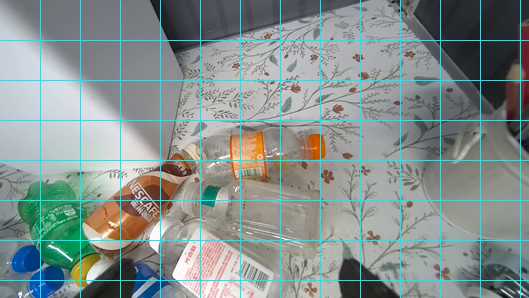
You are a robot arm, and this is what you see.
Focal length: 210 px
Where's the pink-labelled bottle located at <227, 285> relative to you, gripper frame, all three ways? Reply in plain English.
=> 0.8 cm to the left, 11.1 cm down and 6.3 cm forward, gripper frame.
